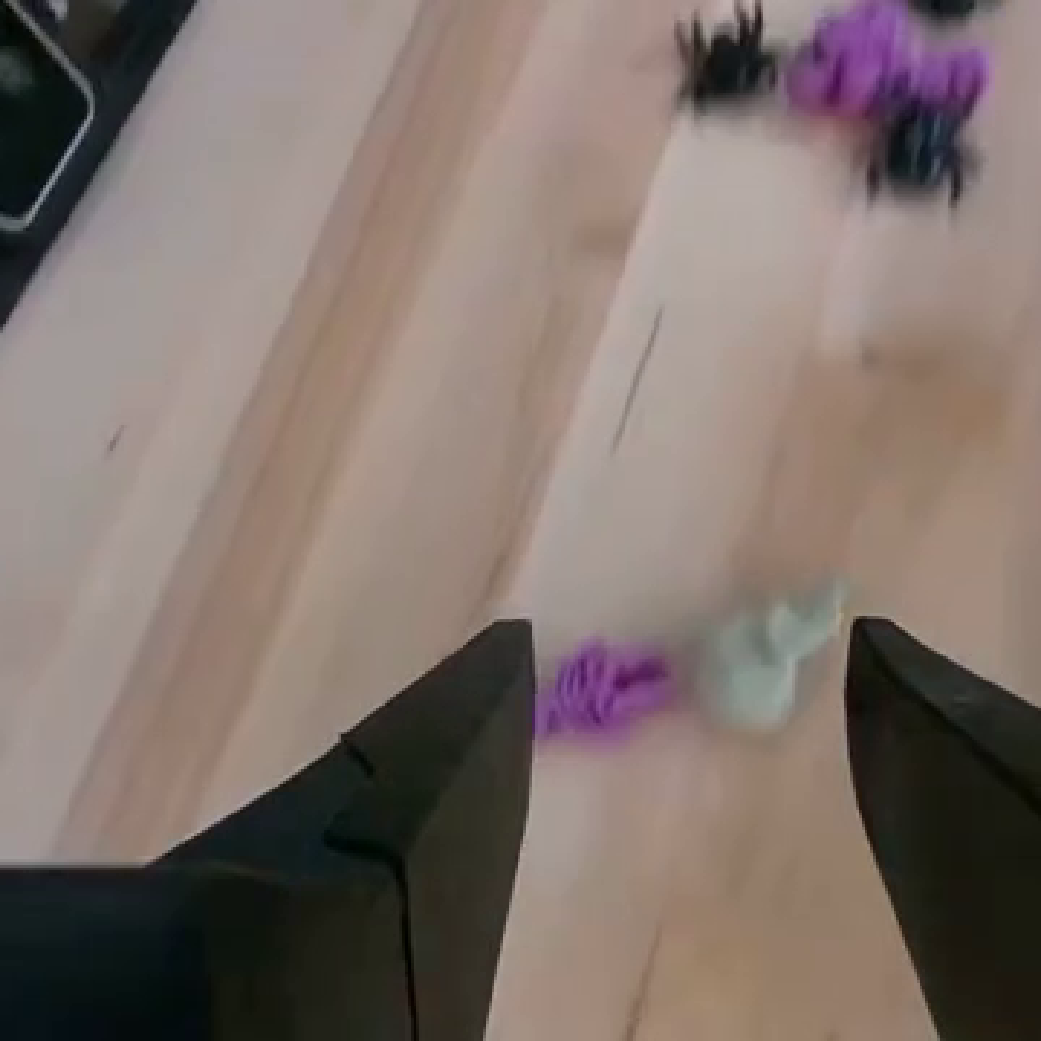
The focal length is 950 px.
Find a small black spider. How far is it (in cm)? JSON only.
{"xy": [730, 67], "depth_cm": 23.1}
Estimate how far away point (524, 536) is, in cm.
19.3
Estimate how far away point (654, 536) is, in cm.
19.1
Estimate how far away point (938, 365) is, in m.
0.200
